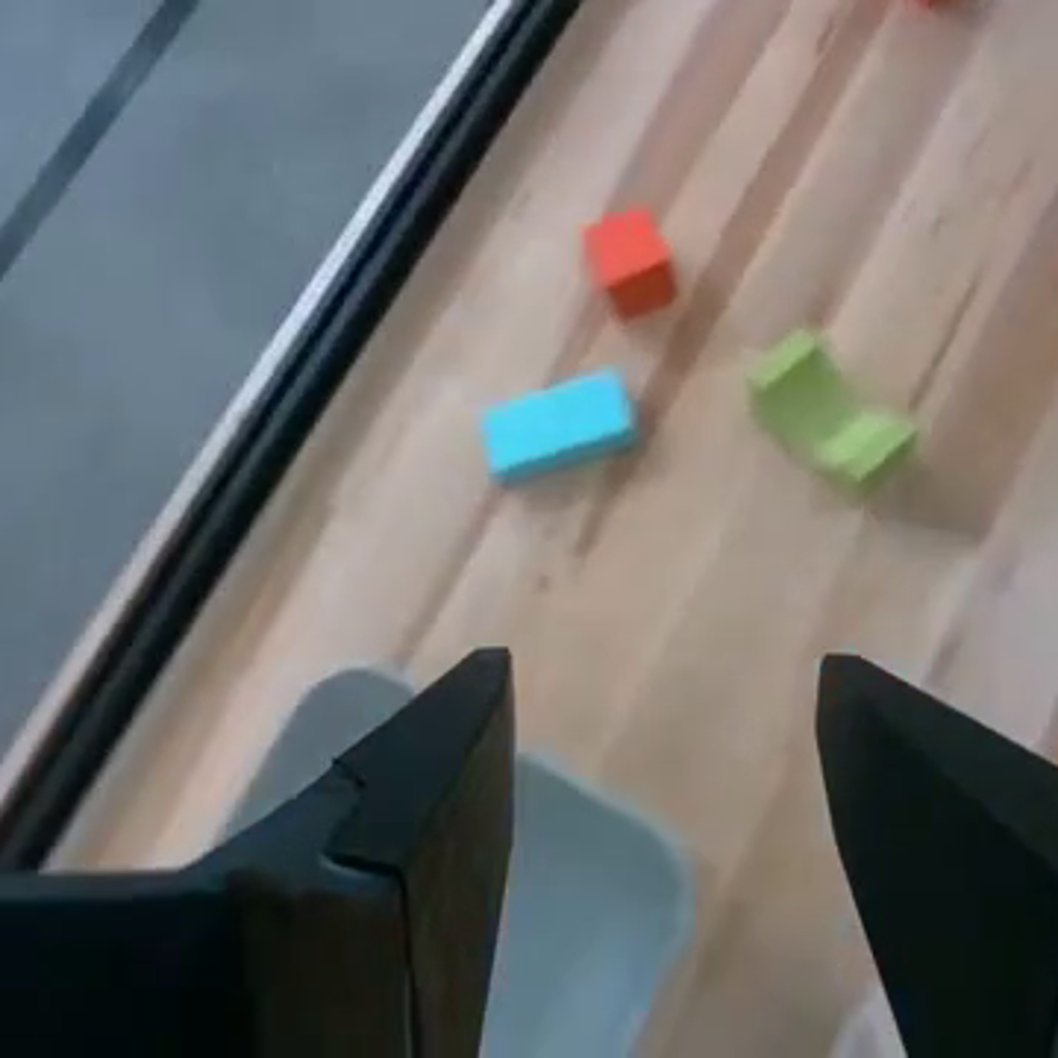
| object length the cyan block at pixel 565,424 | 0.06 meters |
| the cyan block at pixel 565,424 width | 0.03 meters |
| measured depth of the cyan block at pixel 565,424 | 0.38 meters |
